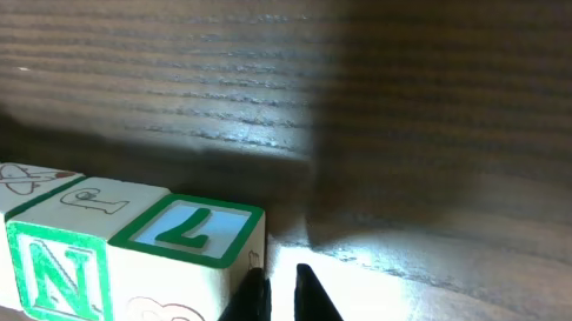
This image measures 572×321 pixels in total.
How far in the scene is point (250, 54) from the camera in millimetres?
94

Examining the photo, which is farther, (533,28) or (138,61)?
(138,61)

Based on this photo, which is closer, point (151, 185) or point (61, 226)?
point (61, 226)

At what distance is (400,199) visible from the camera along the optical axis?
0.319 feet

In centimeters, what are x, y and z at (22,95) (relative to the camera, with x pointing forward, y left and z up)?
(11.2, 8.0, 2.0)

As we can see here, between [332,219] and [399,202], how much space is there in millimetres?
18

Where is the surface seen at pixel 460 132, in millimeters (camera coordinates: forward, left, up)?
(89, -40, 7)

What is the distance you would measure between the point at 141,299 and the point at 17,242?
35mm

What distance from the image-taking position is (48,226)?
86 millimetres

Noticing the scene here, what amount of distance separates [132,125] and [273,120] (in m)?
0.042

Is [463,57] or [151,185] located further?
[151,185]

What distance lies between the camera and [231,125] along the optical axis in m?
0.101

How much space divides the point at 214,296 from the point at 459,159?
2.52 inches

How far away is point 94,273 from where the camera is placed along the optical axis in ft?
0.280

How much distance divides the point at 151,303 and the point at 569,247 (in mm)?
98

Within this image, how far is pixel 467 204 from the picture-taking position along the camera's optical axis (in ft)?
0.308

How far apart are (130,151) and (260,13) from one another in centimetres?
5.5

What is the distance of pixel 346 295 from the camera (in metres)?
0.110

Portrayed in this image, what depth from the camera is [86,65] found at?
0.343 feet

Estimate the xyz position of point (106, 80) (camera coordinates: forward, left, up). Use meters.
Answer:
(0.105, 0.050, 0.022)

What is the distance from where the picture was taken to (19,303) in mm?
94
